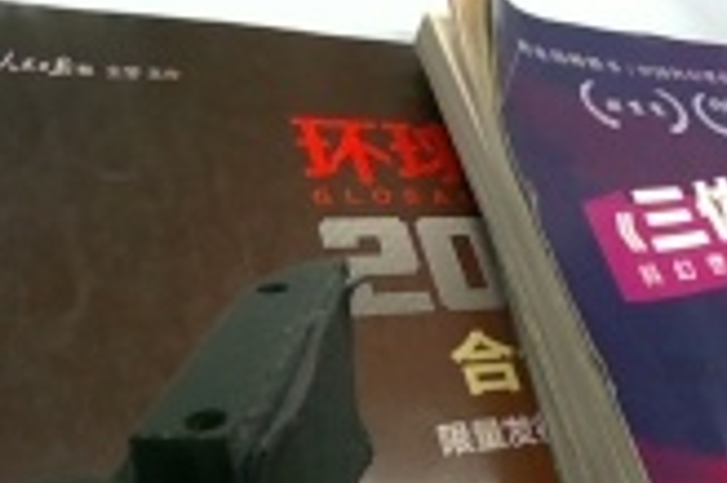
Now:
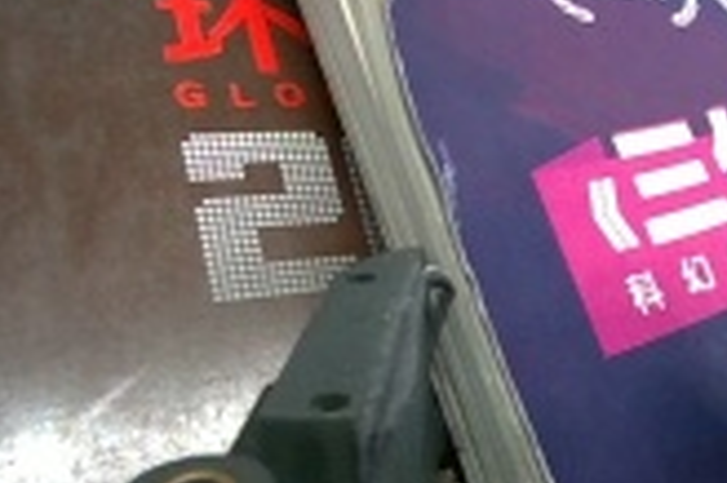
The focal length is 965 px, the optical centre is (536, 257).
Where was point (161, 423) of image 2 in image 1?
hidden
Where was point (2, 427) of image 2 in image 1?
hidden
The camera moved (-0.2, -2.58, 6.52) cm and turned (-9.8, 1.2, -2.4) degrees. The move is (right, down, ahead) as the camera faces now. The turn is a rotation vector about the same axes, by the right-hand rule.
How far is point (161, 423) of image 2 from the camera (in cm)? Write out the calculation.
Match in image 1: hidden, so can't triangulate
Depth ≈ 10.0 cm
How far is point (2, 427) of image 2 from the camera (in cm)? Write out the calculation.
Match in image 1: hidden, so can't triangulate
Depth ≈ 9.4 cm
